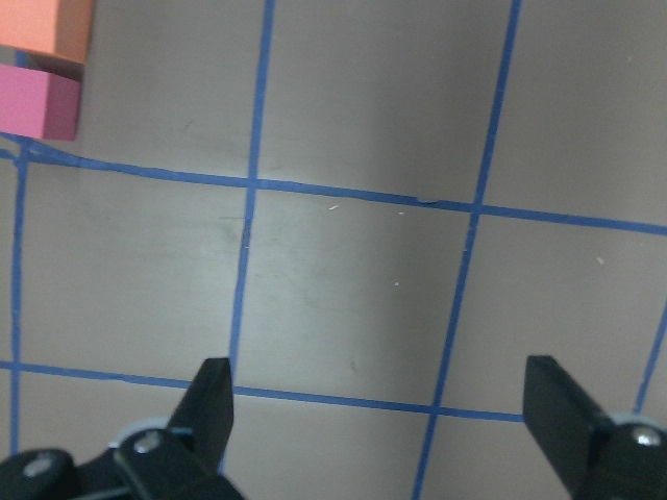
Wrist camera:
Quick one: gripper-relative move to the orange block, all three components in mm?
left by 268 millimetres, up by 171 millimetres, forward by 295 millimetres

